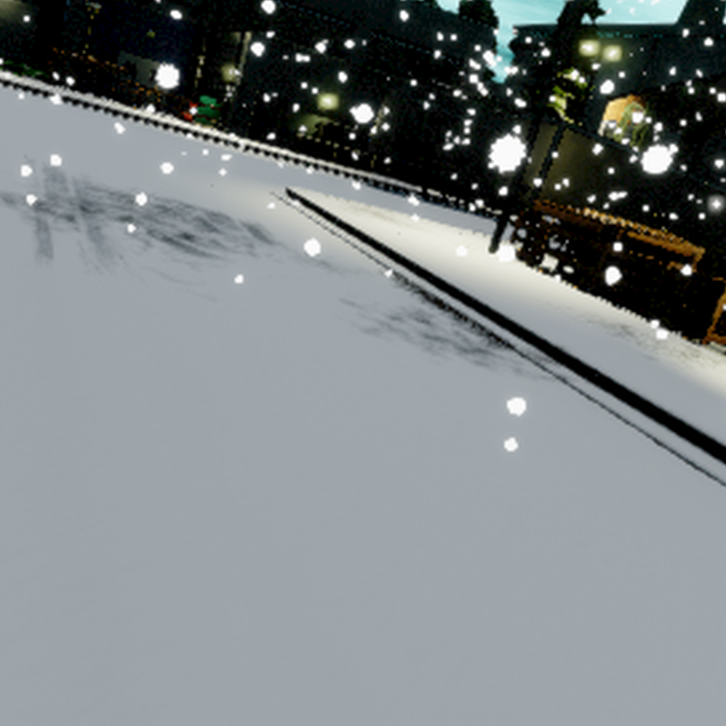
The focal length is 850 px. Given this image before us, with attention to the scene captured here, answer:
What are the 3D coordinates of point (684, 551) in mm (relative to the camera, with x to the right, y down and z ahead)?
(2427, 1441, 6577)

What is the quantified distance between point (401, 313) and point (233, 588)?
8.56 m

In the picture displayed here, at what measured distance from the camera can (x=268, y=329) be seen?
9345 mm

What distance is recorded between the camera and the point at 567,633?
479cm

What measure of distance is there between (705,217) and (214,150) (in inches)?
719

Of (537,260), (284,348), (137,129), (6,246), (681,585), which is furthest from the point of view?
(137,129)

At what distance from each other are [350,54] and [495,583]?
5070 cm

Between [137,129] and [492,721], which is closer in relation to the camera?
[492,721]

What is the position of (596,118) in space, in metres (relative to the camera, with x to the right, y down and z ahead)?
(19.94, -20.95, 75.77)

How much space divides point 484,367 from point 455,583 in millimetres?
5930

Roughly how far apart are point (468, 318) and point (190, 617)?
10033mm

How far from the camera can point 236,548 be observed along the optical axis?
459cm

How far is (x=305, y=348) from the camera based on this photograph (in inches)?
356

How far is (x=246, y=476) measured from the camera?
18.2 feet

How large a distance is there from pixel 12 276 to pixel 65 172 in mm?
8822

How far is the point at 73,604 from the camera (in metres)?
3.68

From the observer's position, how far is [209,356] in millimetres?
7807

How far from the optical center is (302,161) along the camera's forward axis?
40.3m

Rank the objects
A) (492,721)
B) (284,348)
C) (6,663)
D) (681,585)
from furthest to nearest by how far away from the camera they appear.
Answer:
1. (284,348)
2. (681,585)
3. (492,721)
4. (6,663)

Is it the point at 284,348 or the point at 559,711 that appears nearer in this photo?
the point at 559,711

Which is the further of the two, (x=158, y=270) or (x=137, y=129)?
(x=137, y=129)

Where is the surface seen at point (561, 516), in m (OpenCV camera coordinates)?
(1.49, 1.17, 6.52)

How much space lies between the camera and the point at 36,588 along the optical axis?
3.71 metres
